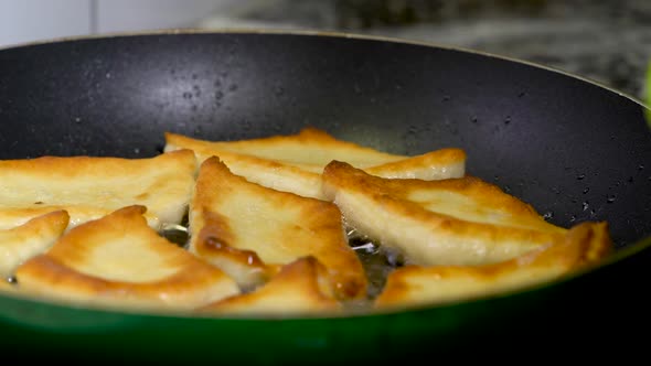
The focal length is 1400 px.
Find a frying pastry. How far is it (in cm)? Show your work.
Location: (313, 157)
Opposite edges: (166, 150), (463, 168)
Size in the image = √((463 - 166)² + (168 - 150)²) = 298 px
Actual size ≈ 10.5 cm
Depth = focal length × actual size / size in the image = 1400 × 10.5 / 298 = 49.3 cm
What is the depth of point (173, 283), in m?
0.381
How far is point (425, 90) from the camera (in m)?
0.537
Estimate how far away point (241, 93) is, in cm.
54.7
